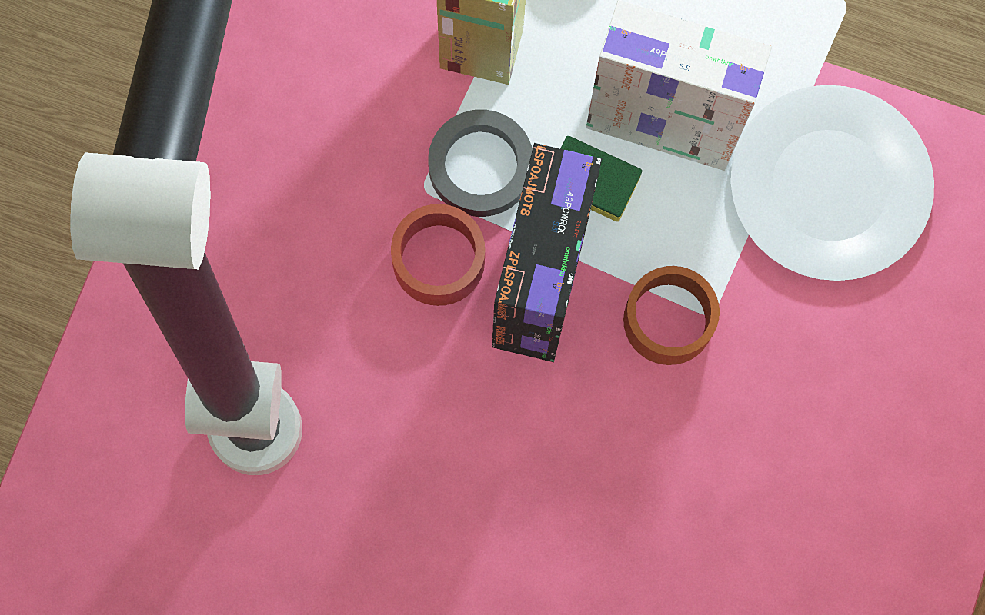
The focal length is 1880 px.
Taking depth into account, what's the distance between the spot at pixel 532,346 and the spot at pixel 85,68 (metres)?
1.26 metres
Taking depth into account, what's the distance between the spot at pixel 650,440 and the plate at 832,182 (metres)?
0.33 metres
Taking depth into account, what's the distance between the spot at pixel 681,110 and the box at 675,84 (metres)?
0.06 metres
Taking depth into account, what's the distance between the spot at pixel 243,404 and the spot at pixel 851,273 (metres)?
0.66 metres
